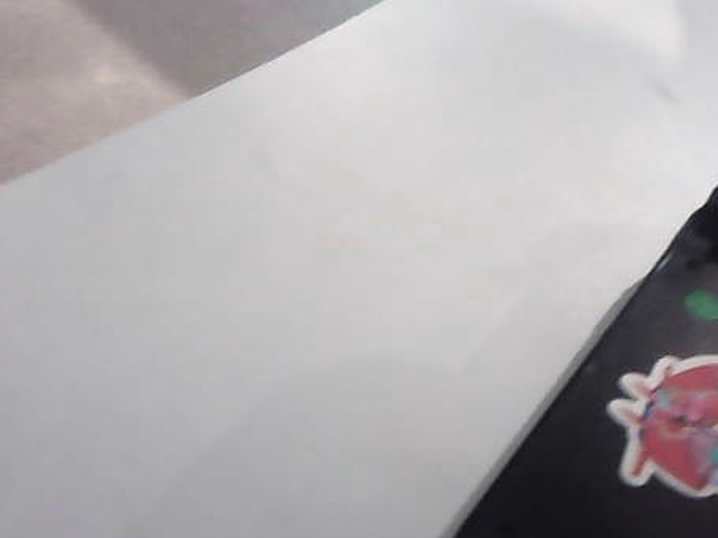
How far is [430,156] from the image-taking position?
25.4 centimetres

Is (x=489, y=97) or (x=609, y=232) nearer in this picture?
(x=609, y=232)

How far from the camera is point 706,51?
331 millimetres

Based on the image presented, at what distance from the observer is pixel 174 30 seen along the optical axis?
1.341 meters

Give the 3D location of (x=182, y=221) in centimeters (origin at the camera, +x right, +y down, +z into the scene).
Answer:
(-5.3, -1.4, 21.8)

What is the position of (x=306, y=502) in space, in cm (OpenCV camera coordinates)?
(-1.3, 5.7, 17.4)

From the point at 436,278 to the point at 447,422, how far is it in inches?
1.91

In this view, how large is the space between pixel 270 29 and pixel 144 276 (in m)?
1.281

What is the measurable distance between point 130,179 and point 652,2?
0.267 metres

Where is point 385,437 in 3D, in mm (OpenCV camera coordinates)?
(7, 45, 187)

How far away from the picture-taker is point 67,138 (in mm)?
1144

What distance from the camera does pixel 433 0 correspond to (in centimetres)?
31.5

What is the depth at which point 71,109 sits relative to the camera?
1180 millimetres

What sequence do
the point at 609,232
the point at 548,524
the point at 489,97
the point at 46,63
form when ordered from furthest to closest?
the point at 46,63 > the point at 489,97 > the point at 609,232 > the point at 548,524

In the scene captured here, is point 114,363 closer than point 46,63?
Yes

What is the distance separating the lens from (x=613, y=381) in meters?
0.177

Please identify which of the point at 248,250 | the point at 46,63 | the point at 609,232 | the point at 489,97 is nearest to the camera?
the point at 248,250

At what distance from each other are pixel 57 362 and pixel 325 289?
0.240 ft

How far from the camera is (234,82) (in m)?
0.260

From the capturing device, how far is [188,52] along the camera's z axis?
4.304ft

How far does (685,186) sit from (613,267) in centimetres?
6.0

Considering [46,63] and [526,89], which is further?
[46,63]

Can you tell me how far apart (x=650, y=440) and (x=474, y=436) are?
1.81 inches
